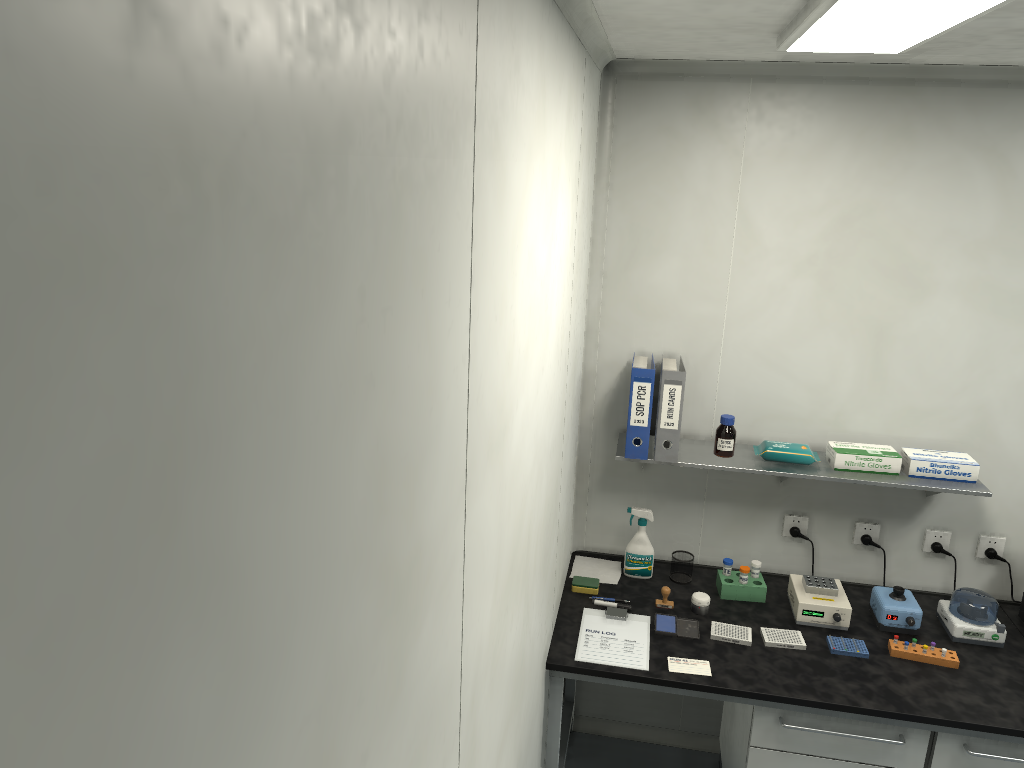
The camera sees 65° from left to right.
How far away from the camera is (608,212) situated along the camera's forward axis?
2.809 meters

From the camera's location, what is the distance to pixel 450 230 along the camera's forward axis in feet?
2.941

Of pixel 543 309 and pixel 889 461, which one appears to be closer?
pixel 543 309

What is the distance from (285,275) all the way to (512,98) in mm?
782

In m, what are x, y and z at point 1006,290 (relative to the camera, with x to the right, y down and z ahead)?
(1.628, -0.308, 2.645)

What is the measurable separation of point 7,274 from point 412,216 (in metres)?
0.489

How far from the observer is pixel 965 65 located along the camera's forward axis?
8.085ft

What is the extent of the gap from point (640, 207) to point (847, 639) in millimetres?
1591

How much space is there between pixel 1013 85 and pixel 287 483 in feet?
9.122

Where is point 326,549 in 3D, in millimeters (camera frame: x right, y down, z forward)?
(-141, 126, 611)

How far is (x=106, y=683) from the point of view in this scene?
0.362 meters

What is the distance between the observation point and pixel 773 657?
252.7 centimetres

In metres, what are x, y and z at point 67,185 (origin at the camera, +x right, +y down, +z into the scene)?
(-0.173, -0.077, 0.313)

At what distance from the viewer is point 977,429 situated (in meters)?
2.774

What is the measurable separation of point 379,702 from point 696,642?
2018 millimetres

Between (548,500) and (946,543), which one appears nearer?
(548,500)

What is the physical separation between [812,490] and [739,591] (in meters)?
0.461

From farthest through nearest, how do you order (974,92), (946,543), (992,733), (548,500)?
1. (946,543)
2. (974,92)
3. (992,733)
4. (548,500)

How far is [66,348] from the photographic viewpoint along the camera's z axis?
32.0 cm

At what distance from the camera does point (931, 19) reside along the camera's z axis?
157.5cm

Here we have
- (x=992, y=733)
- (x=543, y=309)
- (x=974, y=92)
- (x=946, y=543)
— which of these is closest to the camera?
(x=543, y=309)

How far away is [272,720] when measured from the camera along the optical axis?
541 mm

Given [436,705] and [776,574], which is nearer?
[436,705]
